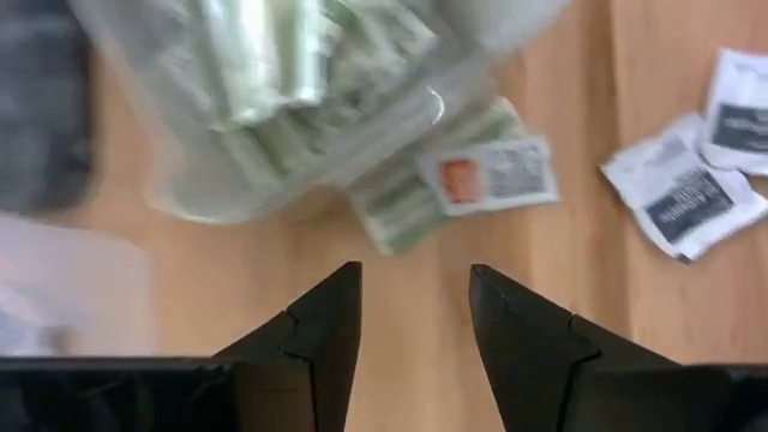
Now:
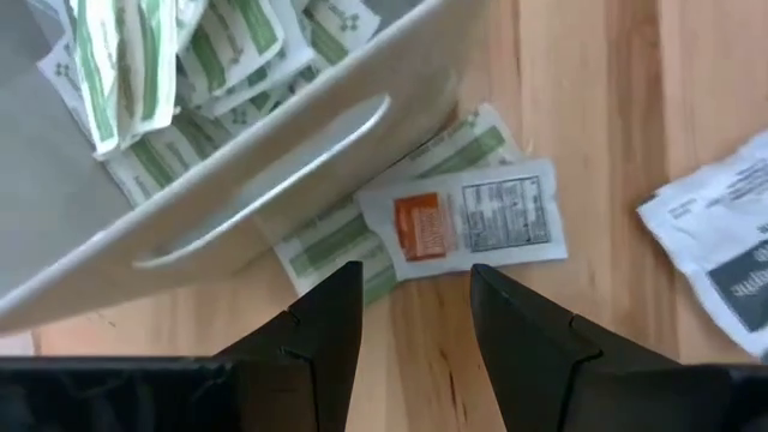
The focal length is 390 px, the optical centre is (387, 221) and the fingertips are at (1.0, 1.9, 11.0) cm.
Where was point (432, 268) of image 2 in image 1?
[468, 208]
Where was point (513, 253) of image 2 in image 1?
[521, 198]
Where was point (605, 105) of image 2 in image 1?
[580, 99]
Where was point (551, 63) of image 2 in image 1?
[545, 70]
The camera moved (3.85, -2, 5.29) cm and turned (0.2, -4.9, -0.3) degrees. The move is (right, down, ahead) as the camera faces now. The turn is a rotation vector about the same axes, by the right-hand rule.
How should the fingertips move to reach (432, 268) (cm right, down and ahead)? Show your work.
Same point in image 1: (468, 208)
Lens distortion: small
With the camera's turn undone = (468, 208) rotated by (-0.2, 4.9, 0.3) degrees = (504, 210)
Disparity in x = 504 - 432 = 72 px
Pixels from centre = 504 - 387 = 117 px
Depth = (focal length × move right - pixels from centre × move ahead) / disparity = (390 × 3.85 - 117 × 5.29) / 72 = (1501.5 - 618.93) / 72 = 882.57 / 72 = 12.3 cm
Right of the camera = (x - centre x) × depth / focal length = (432 - 387) × 12.3 / 390 = 1.4 cm
Down from the camera = (y - centre y) × depth / focal length = (268 - 221) × 12.3 / 390 = 1.5 cm
Offset = (right, down, depth) - fingertips = (1.4, 1.5, 12.3) - (1.0, 1.9, 11.0) = (0.4, -0.4, 1.3) cm
Between the fingers? maybe
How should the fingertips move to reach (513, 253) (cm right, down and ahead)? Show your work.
Same point in image 1: (521, 198)
Lens distortion: small
With the camera's turn undone = (521, 198) rotated by (-0.2, 4.9, 0.3) degrees = (560, 199)
Disparity in y = 199 - 253 = -54 px
Pixels from centre = 199 - 221 = -22 px
Depth = (focal length × move down - pixels from centre × move ahead) / disparity = (390 × (-2) - (-22) × 5.29) / (-54) = (-780 - (-116.38)) / (-54) = -663.62 / (-54) = 12.3 cm
Right of the camera = (x - centre x) × depth / focal length = (513 - 387) × 12.3 / 390 = 4.0 cm
Down from the camera = (y - centre y) × depth / focal length = (253 - 221) × 12.3 / 390 = 1.0 cm
Offset = (right, down, depth) - fingertips = (4.0, 1.0, 12.3) - (1.0, 1.9, 11.0) = (3.0, -0.9, 1.3) cm
Between the fingers? no
